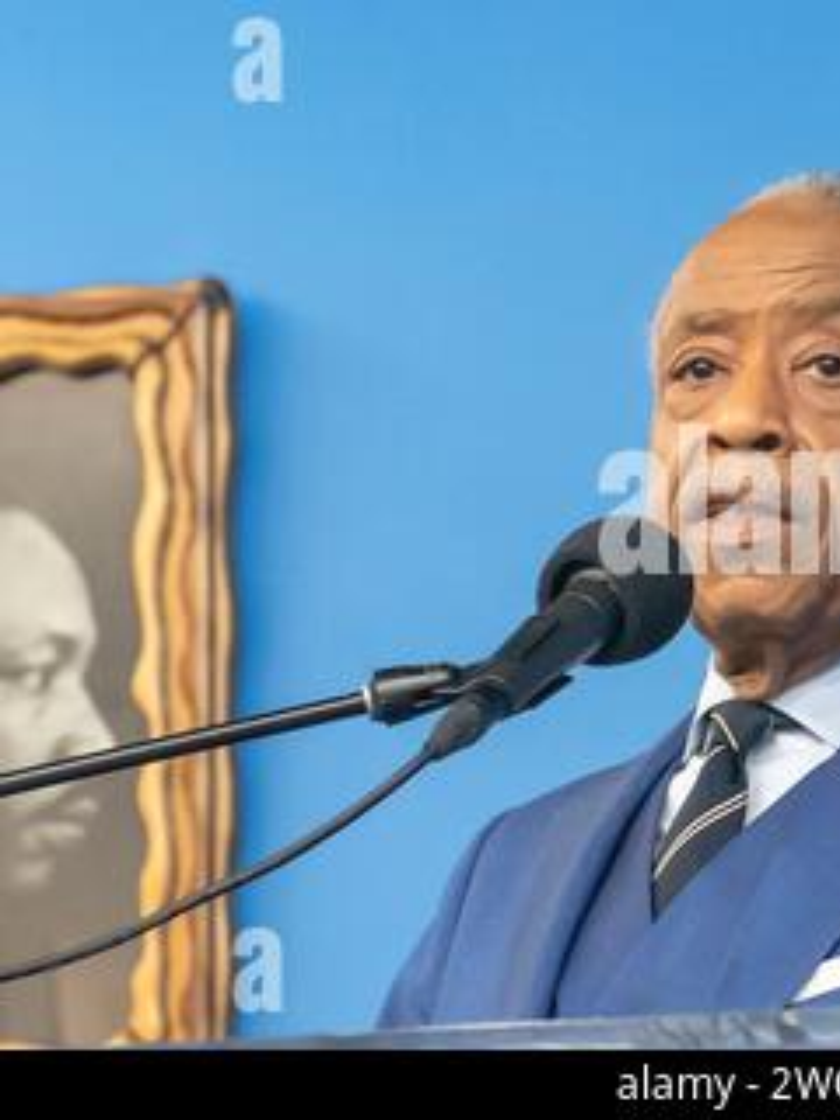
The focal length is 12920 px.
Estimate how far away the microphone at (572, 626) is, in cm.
531.5
